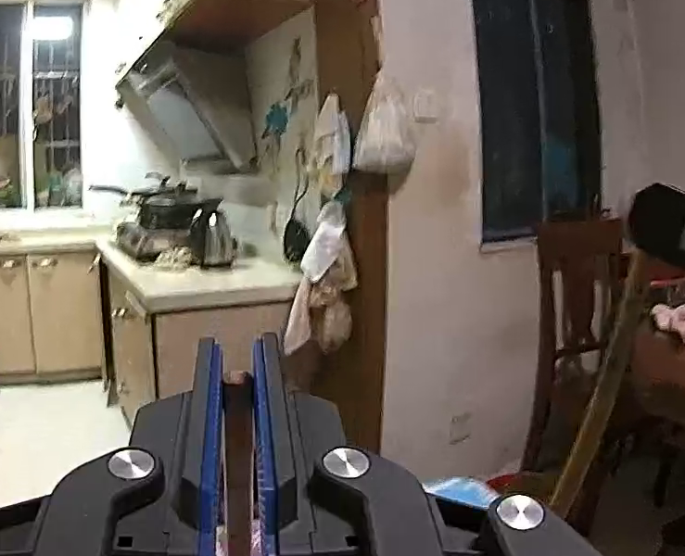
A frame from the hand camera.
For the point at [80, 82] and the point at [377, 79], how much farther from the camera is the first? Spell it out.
one hundred sixty-three centimetres

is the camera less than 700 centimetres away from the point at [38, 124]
yes

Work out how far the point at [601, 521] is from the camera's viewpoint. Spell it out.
one hundred sixty-three centimetres

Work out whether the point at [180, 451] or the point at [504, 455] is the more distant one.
the point at [504, 455]

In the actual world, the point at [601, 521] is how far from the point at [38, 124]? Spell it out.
three hundred forty-five centimetres

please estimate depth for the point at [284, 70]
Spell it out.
one hundred ninety centimetres

